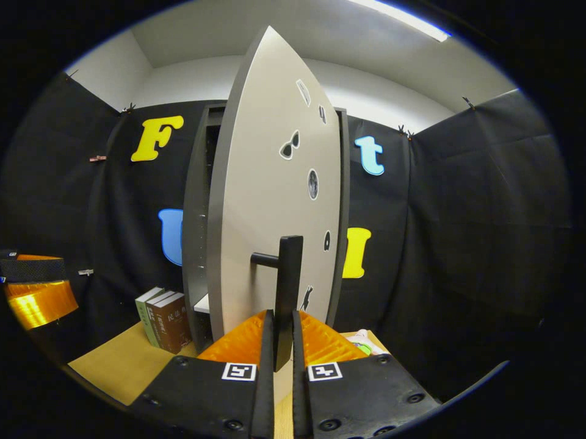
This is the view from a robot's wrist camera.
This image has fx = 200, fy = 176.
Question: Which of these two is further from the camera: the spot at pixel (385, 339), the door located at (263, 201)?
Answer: spot at pixel (385, 339)

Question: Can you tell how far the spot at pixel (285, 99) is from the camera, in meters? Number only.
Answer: 0.189

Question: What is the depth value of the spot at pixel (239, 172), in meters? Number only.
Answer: 0.135

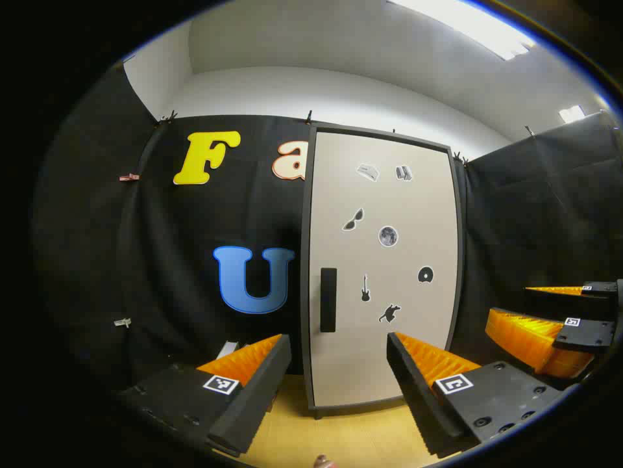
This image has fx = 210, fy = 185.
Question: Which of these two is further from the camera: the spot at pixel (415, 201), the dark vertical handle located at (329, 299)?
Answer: spot at pixel (415, 201)

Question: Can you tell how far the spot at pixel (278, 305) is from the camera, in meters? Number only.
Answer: 0.816

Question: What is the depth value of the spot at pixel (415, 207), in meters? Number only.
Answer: 0.446

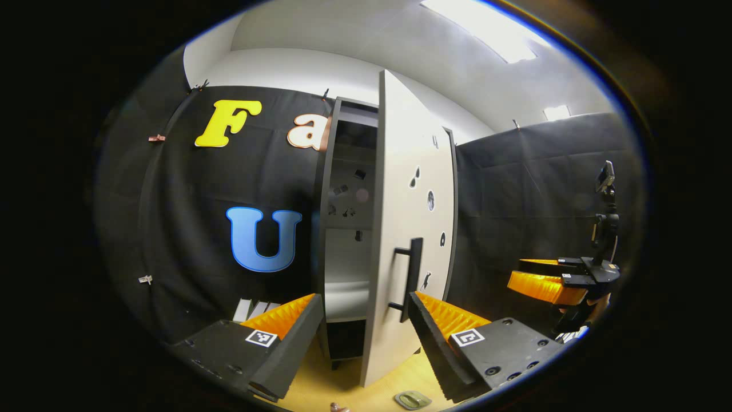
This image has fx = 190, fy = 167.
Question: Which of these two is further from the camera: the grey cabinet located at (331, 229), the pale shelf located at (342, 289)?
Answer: grey cabinet

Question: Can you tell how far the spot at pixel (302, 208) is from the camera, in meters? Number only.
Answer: 0.794

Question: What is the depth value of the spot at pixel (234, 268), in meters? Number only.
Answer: 0.598

